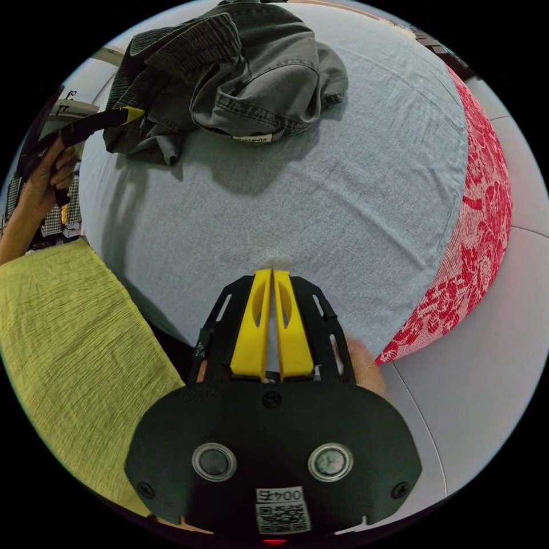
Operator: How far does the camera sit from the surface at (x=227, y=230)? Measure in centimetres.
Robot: around 29.5 centimetres
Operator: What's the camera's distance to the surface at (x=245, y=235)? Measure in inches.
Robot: around 11.6 inches
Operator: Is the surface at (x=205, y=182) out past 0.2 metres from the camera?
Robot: yep
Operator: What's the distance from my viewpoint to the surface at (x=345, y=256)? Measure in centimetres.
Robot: around 28.5 centimetres
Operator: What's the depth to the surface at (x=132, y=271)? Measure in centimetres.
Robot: around 35.7 centimetres
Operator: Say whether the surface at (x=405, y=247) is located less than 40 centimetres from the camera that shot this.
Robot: yep
